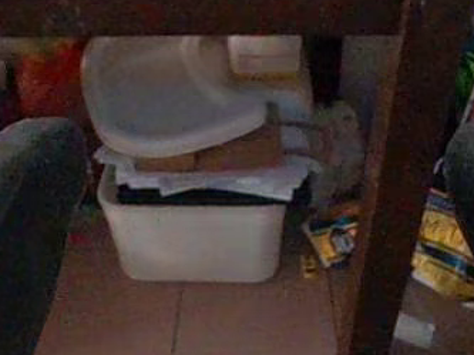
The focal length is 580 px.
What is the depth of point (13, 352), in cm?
7.2
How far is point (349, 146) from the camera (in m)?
1.026
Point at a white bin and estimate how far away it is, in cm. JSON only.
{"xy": [165, 243], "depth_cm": 98.2}
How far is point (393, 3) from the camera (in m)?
0.514
